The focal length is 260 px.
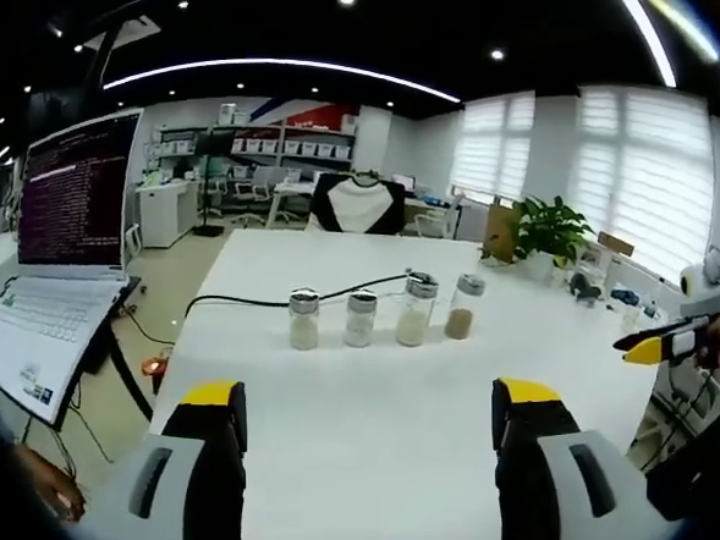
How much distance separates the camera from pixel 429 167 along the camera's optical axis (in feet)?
15.080

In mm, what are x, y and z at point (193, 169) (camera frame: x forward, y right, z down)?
(4000, -3287, -1968)

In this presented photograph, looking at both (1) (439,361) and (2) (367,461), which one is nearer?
(2) (367,461)

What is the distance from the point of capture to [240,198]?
386.5cm

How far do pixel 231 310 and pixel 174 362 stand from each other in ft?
0.561

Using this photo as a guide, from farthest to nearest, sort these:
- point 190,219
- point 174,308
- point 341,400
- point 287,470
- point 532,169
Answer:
point 190,219, point 532,169, point 174,308, point 341,400, point 287,470

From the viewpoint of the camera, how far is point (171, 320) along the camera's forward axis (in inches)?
57.02

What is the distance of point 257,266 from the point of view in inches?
25.93

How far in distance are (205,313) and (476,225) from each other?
2.952 meters

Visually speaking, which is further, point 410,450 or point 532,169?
point 532,169

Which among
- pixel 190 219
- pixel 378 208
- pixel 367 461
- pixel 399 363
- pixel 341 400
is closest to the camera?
pixel 367 461

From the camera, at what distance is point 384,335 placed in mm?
455

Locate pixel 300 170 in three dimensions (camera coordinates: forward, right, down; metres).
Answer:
(4.429, -1.121, -1.838)

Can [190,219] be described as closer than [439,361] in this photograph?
No

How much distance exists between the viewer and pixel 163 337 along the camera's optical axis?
1.273 meters

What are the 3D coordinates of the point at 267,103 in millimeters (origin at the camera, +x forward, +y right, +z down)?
(4043, -1862, -3264)

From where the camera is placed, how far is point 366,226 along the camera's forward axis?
1.222 meters

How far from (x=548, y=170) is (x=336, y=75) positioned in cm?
385.1

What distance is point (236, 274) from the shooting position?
0.599m

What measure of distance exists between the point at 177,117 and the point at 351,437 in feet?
19.190

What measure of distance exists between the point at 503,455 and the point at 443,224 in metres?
2.838

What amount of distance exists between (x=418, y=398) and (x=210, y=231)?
376.0cm

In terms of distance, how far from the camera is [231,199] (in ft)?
13.426
